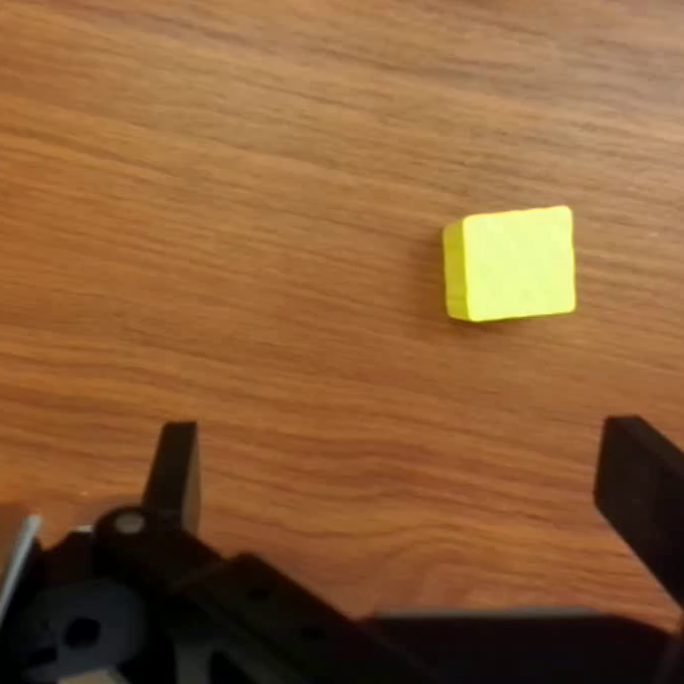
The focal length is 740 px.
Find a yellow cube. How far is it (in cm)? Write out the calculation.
Position in the image: (510, 265)
Endpoints: (504, 211), (514, 319)
Size in the image = sqrt((514 - 504)**2 + (319 - 211)**2) = 108 px
Actual size ~ 3.0 cm
Depth = focal length * actual size / size in the image = 740 * 3.0 / 108 = 20.6 cm
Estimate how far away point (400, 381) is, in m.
0.25
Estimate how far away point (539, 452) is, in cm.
24.7
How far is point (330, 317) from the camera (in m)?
0.25
